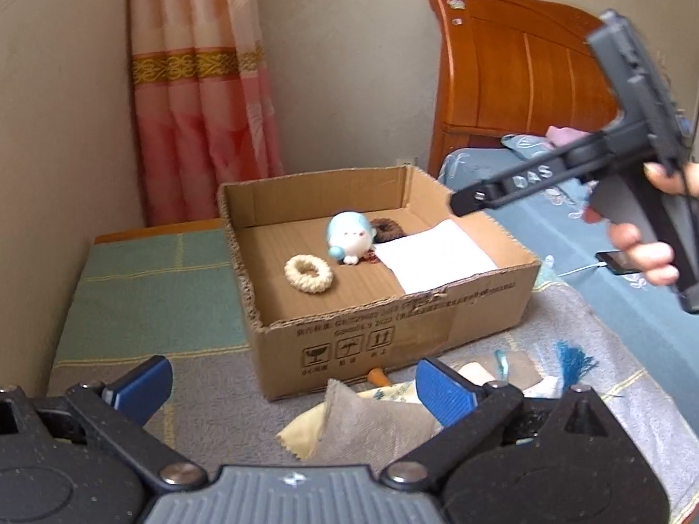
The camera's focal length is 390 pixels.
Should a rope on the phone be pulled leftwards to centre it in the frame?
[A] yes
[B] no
[A] yes
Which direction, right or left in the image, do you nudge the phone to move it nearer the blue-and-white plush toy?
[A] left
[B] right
[A] left
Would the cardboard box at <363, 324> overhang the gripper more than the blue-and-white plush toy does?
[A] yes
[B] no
[A] yes
